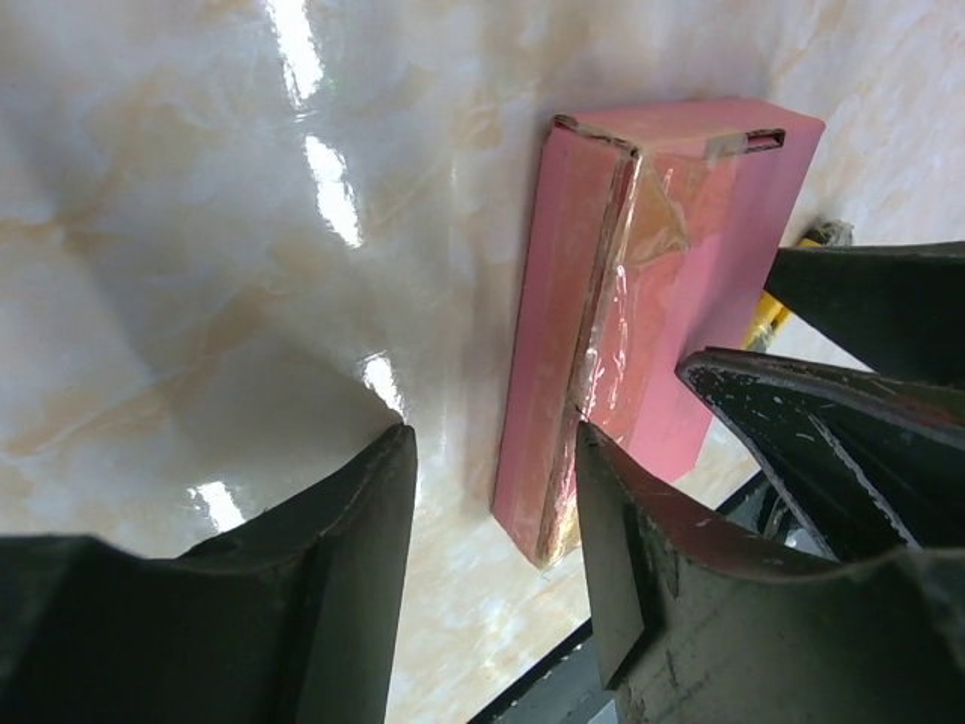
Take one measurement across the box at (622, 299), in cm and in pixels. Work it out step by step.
Real size ~ 13.7 cm
Endpoints: (526, 555), (697, 102)
Size in pixels = sqrt((697 - 526)**2 + (555 - 102)**2) = 484 px
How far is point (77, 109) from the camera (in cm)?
7.8
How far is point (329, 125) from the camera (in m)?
0.100
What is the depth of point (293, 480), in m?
0.135
